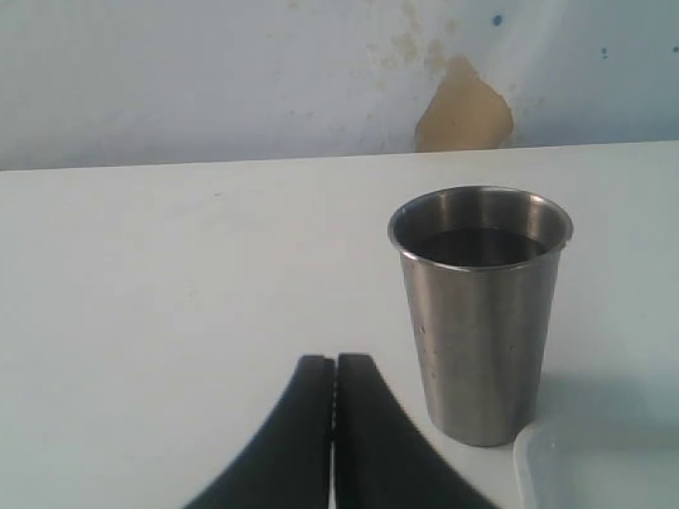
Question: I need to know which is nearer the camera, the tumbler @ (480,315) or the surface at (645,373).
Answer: The tumbler @ (480,315) is the nearer one.

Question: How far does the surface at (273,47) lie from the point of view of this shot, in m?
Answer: I'd say 0.730 m.

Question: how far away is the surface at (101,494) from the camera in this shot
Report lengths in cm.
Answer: Maybe 34.9 cm.

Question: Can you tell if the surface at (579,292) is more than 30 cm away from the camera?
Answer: Yes

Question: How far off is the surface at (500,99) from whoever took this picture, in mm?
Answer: I'd estimate 729 mm.

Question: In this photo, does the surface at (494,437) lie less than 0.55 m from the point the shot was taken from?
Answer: Yes

